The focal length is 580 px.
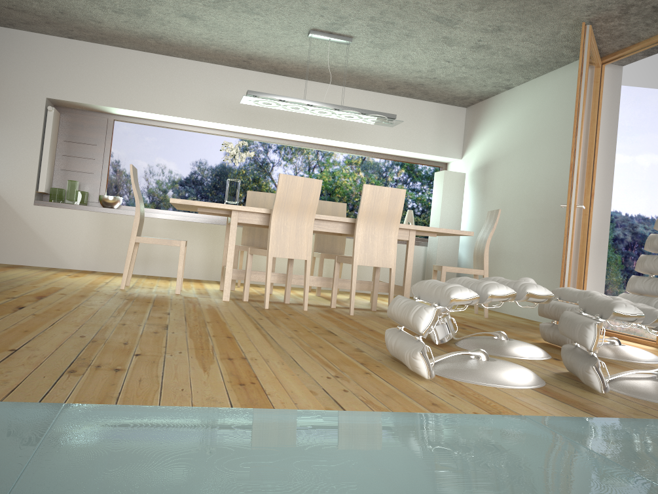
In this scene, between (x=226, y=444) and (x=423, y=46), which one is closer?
(x=226, y=444)

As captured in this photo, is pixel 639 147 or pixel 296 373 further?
pixel 639 147

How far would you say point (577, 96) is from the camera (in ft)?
14.6

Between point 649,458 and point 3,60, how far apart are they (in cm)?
660

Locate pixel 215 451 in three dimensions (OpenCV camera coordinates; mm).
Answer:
(-263, 473, 1363)

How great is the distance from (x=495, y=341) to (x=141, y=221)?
302cm

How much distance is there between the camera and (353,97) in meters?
6.96

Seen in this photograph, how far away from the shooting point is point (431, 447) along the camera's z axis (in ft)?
5.06

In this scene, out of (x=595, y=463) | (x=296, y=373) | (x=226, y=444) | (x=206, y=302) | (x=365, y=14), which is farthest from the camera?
(x=365, y=14)

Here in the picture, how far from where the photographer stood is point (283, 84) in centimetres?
674

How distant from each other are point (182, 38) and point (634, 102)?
16466mm

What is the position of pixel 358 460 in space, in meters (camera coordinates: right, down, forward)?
(0.07, 0.51, 1.40)

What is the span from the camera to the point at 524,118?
606 cm

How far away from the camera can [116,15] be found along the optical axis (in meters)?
5.31

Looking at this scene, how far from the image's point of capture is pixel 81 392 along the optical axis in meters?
1.72

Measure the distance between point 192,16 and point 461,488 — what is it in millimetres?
4898

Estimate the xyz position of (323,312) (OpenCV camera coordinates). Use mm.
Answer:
(-46, 503, 4507)

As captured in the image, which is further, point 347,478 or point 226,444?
point 226,444

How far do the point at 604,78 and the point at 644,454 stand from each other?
14.8 feet

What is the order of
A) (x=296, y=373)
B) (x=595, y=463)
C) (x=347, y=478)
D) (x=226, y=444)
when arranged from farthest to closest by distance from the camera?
(x=296, y=373) > (x=595, y=463) > (x=226, y=444) > (x=347, y=478)

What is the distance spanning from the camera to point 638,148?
704 inches

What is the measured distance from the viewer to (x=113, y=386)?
1818mm

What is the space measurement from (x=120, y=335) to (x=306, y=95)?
4.73m
